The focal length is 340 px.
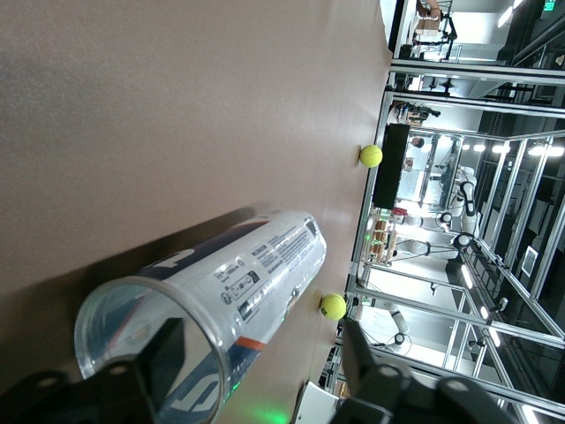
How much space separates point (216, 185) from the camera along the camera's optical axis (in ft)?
0.818

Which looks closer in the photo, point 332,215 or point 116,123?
point 116,123

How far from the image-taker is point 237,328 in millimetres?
153

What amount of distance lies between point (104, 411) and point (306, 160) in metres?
0.412

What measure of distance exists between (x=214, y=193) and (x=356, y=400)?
0.610ft

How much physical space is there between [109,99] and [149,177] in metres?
0.045

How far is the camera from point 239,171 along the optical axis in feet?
0.919

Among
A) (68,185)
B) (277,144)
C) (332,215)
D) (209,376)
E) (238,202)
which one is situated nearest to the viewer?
(68,185)

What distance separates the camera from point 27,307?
129mm

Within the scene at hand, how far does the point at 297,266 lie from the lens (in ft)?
0.742

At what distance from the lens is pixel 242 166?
0.931ft

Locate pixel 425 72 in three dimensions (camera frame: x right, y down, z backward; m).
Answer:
(0.549, -0.558, -1.327)

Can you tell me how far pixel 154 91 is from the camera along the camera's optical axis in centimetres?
17.0

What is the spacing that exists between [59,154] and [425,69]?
1453mm

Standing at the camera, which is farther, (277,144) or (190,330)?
(277,144)

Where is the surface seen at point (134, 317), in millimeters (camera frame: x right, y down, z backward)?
(-80, 54, -180)

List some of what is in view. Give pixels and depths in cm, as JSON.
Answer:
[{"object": "can", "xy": [238, 274], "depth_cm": 17.2}]

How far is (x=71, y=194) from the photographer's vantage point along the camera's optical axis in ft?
0.450
